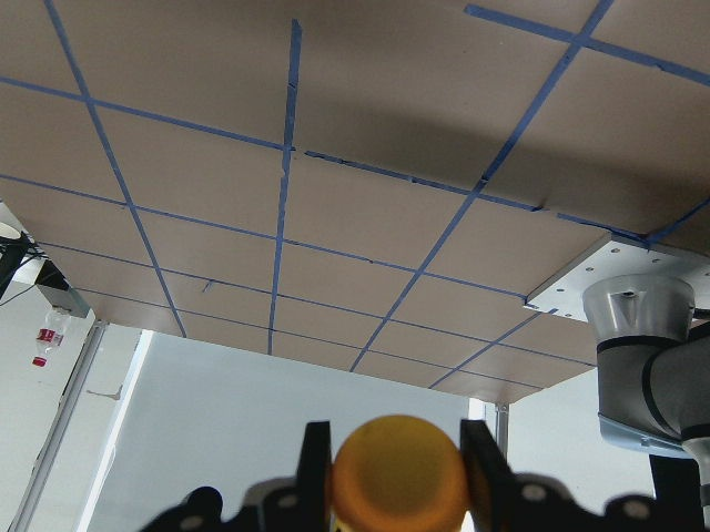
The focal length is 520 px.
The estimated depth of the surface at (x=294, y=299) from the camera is 42.1 inches.
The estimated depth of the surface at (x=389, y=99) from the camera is 20.9 inches.
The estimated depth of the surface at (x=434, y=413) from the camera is 65.4 inches.
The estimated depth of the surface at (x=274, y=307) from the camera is 44.4 inches.
